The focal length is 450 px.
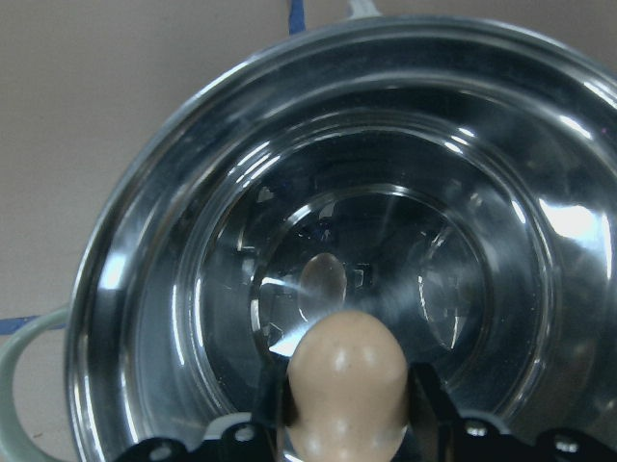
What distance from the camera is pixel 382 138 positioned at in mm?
209

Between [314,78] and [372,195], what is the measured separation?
0.294ft

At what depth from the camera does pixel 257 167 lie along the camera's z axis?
19.6 centimetres

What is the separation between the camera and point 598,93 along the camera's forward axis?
14.8 cm

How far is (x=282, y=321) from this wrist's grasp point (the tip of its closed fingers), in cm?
8.0

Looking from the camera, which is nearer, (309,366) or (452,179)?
(309,366)

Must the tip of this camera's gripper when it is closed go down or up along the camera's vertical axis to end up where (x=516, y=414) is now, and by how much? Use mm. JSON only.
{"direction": "down", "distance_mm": 33}

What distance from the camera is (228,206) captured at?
20.3 centimetres

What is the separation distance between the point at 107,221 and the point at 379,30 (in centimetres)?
10.7

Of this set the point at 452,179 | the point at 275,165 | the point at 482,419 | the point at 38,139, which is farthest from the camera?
the point at 38,139

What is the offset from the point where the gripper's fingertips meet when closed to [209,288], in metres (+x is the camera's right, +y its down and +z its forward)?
(-0.060, -0.031, 0.048)

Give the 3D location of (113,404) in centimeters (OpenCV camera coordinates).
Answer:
(-6.8, 5.9, 15.1)

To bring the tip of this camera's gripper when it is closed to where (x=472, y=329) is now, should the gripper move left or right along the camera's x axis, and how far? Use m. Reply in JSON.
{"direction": "right", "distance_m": 0.073}

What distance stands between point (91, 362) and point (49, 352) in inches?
6.34

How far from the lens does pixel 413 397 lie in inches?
5.80

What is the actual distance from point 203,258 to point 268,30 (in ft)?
0.467

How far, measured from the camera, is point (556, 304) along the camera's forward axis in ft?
0.708

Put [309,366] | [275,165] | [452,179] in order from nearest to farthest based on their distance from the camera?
1. [309,366]
2. [275,165]
3. [452,179]

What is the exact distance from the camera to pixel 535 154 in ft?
0.600

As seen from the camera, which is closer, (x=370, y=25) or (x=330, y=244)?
(x=370, y=25)

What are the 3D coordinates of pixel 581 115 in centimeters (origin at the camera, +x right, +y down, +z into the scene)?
(9.4, -4.0, 15.5)

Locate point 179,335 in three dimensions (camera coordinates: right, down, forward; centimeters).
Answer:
(-5.7, 4.5, 19.2)

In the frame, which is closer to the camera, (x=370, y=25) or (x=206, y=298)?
(x=370, y=25)

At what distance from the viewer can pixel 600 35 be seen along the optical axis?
269mm

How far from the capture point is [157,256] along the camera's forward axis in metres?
0.163

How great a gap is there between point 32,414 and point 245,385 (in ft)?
0.506

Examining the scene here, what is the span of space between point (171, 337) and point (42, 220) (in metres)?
0.141
